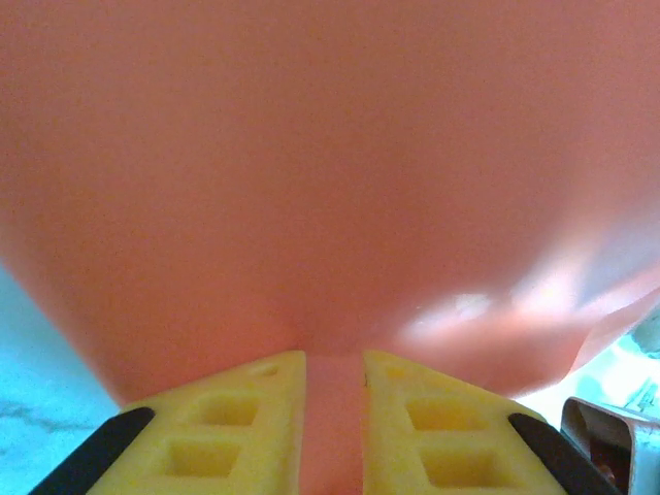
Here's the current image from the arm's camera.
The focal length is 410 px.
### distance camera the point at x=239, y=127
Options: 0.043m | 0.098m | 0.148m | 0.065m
0.065m

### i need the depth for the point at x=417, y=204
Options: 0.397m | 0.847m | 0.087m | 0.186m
0.087m

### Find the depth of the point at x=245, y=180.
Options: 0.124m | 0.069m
0.069m

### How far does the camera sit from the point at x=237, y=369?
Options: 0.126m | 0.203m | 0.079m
0.079m

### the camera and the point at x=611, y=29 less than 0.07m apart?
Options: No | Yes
No

